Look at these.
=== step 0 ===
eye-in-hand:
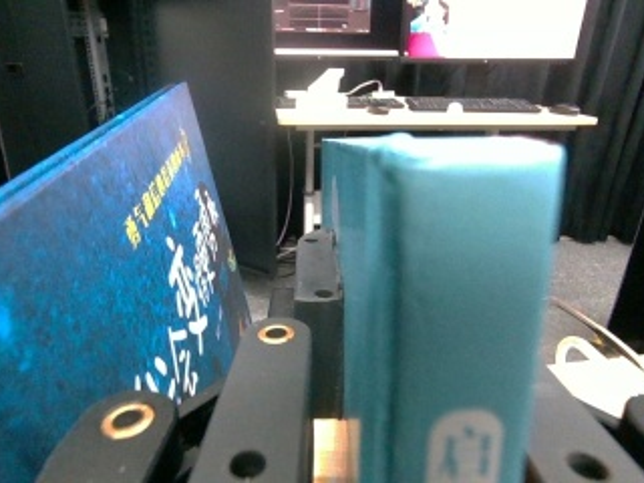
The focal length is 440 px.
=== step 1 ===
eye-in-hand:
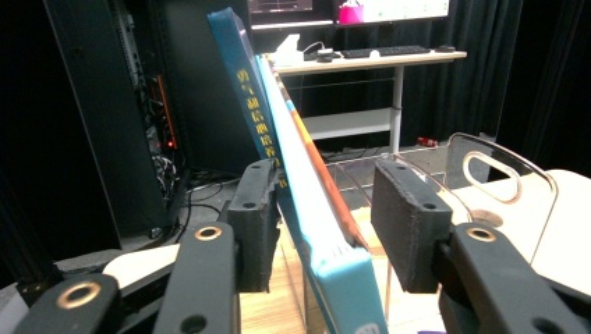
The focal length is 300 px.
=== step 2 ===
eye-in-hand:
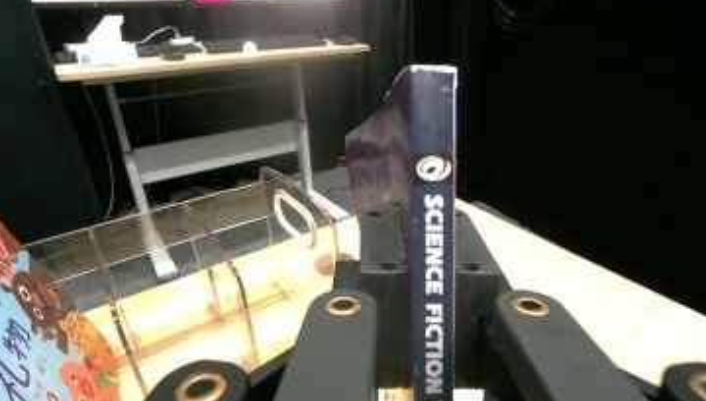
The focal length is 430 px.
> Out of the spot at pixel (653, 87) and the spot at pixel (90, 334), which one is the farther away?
spot at pixel (653, 87)
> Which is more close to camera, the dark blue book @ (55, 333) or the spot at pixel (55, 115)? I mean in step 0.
dark blue book @ (55, 333)
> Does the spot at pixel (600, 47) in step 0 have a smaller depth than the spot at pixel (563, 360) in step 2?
no
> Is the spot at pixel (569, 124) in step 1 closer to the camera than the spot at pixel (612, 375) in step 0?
no
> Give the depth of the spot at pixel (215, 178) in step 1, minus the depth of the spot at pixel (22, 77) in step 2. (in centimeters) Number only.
73.0
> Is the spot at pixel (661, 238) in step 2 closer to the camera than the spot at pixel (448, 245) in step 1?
no
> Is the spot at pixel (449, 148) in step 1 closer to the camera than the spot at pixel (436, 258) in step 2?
no
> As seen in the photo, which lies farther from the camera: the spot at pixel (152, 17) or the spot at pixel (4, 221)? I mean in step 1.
spot at pixel (152, 17)
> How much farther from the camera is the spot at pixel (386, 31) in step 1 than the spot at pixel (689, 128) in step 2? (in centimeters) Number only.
85.7
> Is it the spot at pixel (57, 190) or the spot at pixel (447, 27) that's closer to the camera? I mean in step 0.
spot at pixel (57, 190)
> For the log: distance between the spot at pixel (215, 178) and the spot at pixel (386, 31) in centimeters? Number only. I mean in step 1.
145.8
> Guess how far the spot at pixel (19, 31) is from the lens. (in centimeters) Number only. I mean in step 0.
103.9
